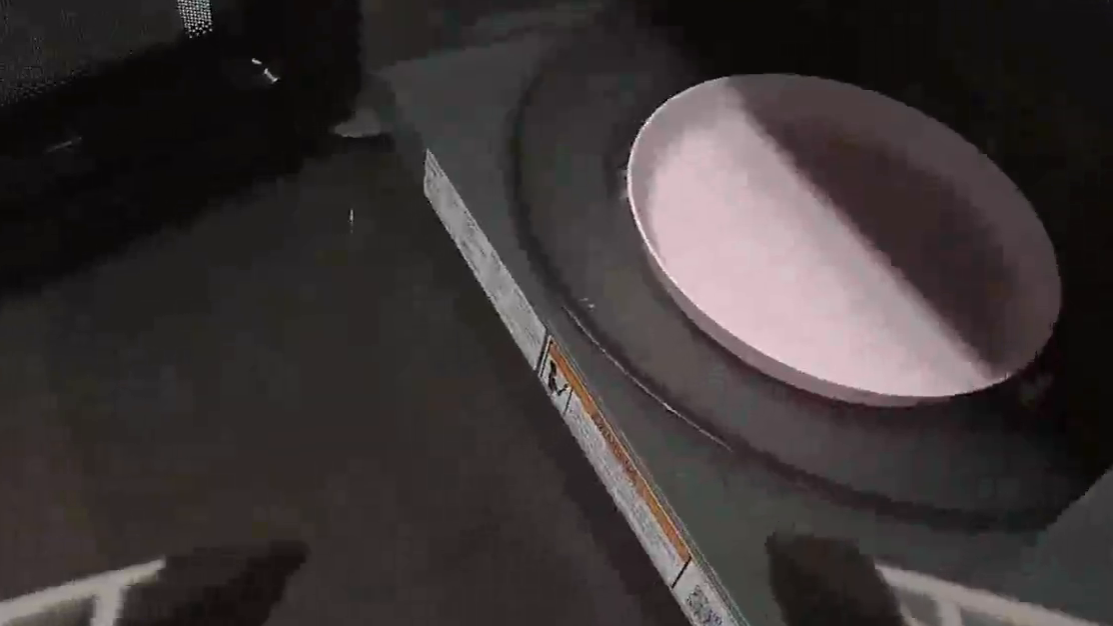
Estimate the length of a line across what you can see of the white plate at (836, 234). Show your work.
Actual size ≈ 18.3 cm
Opposite edges: (637, 138), (1044, 342)
Size in pixels = √((1044 - 637)² + (342 - 138)²) = 455 px
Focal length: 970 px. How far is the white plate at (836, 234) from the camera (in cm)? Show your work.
Distance from the camera = focal length · actual size / size in pixels = 970 · 18.3 / 455 = 39.0 cm
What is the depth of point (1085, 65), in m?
0.49
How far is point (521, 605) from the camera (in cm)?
35.0
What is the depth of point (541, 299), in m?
0.39
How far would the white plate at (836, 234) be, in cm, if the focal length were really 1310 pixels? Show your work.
Distance from the camera = focal length · actual size / size in pixels = 1310 · 18.3 / 455 = 52.7 cm
